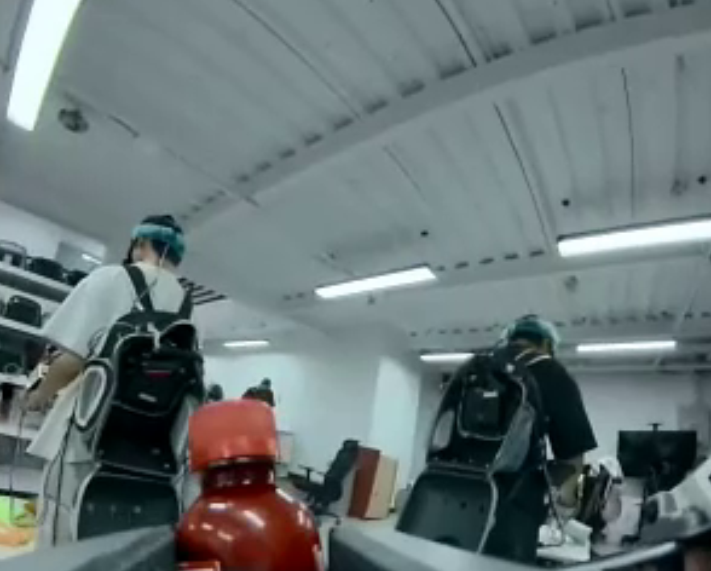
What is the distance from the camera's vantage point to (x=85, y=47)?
157.5cm

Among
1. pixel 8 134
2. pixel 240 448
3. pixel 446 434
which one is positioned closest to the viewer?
pixel 240 448

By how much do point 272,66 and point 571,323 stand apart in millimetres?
4658

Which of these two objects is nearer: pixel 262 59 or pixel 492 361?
pixel 492 361

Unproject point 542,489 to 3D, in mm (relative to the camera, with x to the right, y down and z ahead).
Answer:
(616, 594, 1021)

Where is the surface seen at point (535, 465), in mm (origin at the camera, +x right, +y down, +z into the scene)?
(581, 521, 1040)

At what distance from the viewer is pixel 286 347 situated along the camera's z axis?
18.196 feet

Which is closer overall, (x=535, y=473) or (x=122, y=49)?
(x=535, y=473)

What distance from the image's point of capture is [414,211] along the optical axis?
307.8cm

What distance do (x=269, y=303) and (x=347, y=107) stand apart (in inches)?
120.87

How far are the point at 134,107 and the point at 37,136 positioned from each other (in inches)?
37.72

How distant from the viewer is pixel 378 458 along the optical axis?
14.952 feet

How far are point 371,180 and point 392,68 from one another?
93.6cm

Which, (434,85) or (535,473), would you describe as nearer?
(535,473)

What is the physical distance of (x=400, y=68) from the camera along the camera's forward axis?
1.918 metres

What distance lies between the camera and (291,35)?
173.1cm

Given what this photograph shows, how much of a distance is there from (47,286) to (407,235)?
3135mm

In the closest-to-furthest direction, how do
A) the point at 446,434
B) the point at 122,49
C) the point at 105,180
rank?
the point at 446,434 < the point at 122,49 < the point at 105,180

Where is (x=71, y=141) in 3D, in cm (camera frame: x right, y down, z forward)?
(-207.3, -123.1, 222.1)

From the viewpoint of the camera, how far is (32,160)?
232.1 centimetres

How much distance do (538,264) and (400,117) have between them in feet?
6.942

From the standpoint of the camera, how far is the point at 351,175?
2.733 metres

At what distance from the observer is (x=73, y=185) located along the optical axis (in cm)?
269.7
